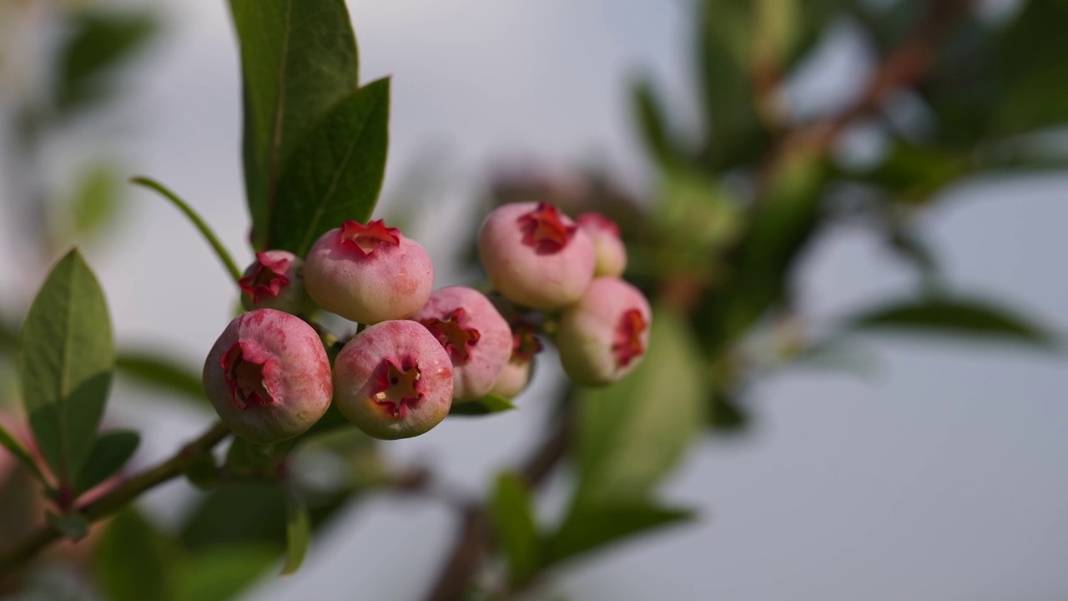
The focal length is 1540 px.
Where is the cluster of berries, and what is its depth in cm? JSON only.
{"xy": [422, 324], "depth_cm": 14.3}
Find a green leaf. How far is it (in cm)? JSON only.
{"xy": [65, 365], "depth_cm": 15.6}
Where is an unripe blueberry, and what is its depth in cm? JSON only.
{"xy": [268, 376], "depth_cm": 13.1}
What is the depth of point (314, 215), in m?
0.152
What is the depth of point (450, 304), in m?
0.144
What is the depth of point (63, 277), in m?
0.155
